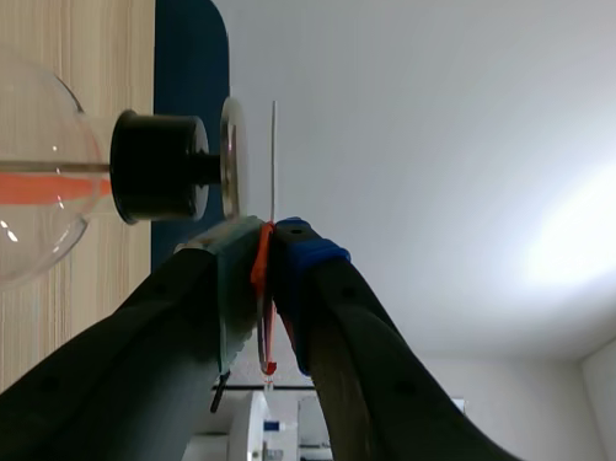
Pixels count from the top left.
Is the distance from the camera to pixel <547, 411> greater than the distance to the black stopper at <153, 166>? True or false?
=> True.
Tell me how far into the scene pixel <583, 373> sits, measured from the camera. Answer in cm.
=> Depth: 257.7 cm.
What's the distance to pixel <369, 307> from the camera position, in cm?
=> Depth: 8.7 cm.
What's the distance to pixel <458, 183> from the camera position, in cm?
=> Around 144.8 cm.
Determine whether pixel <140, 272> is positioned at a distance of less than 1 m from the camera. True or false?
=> True.
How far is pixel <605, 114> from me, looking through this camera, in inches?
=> It's roughly 48.2 in from the lens.
